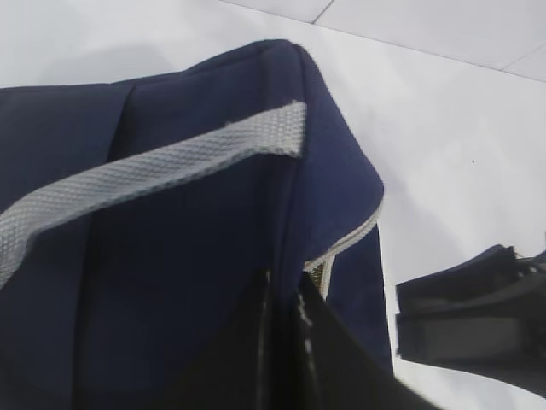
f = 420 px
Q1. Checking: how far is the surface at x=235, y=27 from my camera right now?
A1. 442 mm

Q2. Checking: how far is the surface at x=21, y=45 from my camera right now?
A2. 319 mm

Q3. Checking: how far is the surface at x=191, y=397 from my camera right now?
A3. 63 mm

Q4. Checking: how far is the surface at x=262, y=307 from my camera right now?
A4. 94 mm

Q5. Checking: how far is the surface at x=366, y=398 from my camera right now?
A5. 63 mm

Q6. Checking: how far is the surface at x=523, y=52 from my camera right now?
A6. 673 mm

